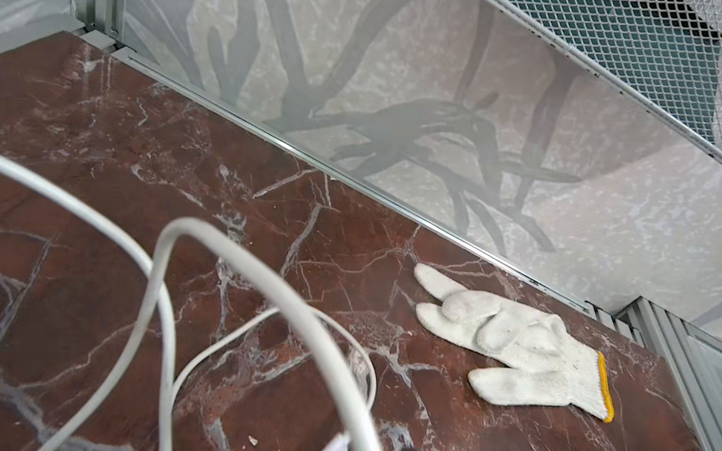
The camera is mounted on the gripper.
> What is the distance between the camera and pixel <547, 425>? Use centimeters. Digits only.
32.5
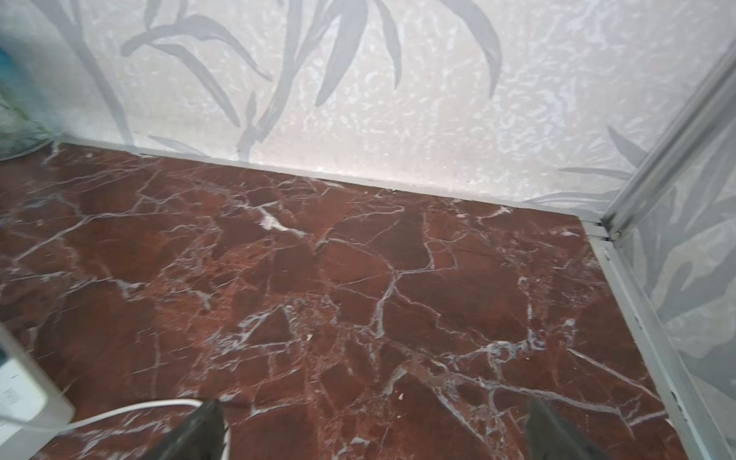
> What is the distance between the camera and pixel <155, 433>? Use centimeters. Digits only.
24.2
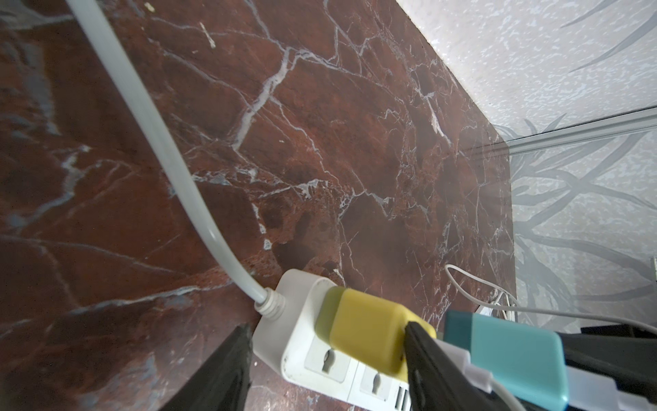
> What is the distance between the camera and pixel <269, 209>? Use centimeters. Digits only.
14.1
